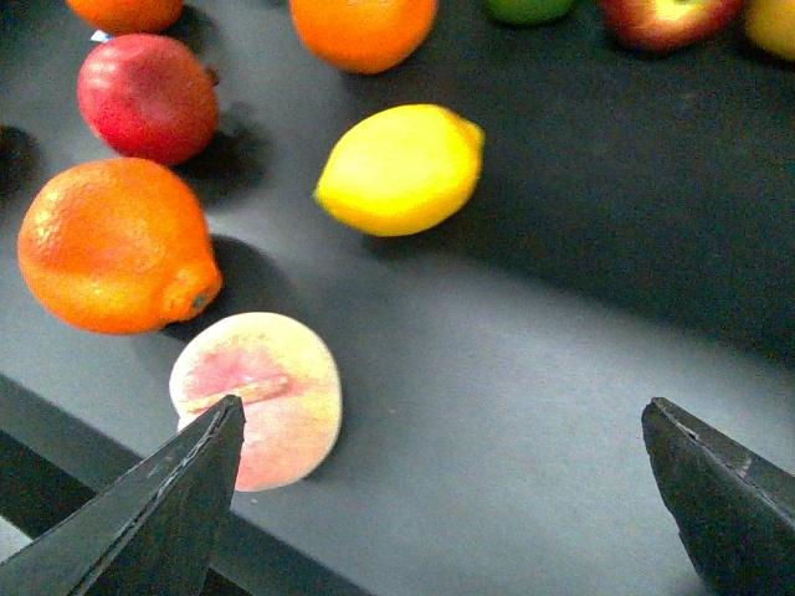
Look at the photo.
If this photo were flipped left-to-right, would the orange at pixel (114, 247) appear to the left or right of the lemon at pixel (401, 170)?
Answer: right
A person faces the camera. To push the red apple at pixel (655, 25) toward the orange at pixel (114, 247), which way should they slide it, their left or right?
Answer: right
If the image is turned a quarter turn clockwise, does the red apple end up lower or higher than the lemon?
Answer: lower
